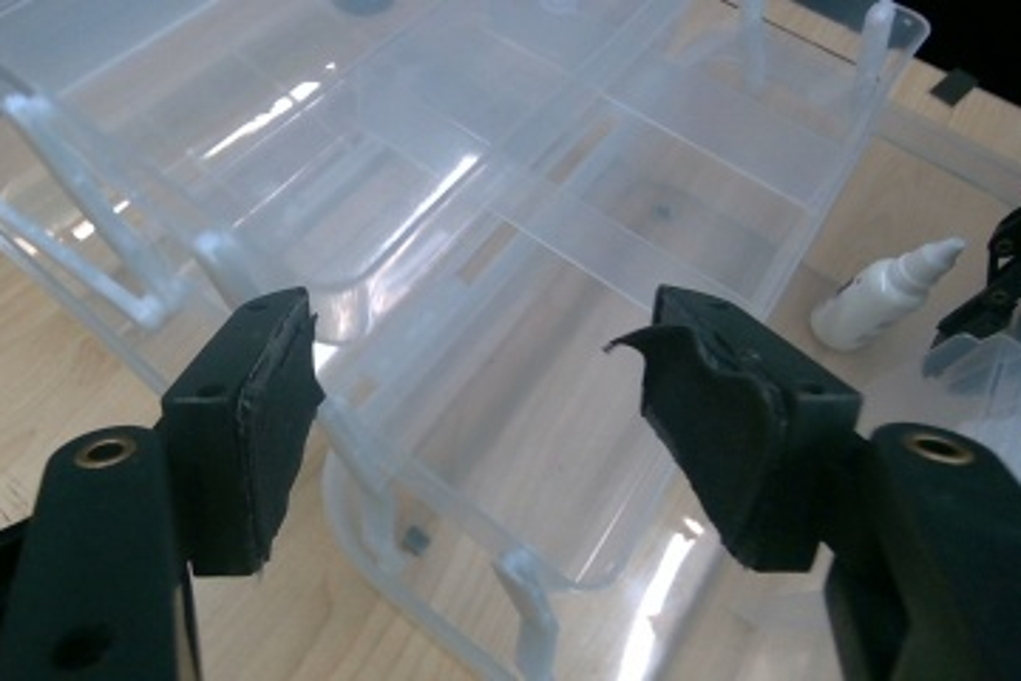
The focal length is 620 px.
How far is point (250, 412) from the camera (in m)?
0.08
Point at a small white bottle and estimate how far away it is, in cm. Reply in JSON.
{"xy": [883, 290], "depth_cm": 30.5}
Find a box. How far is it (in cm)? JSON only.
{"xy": [545, 214], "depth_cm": 37.4}
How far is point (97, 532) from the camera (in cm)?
5.9
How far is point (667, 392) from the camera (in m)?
0.10
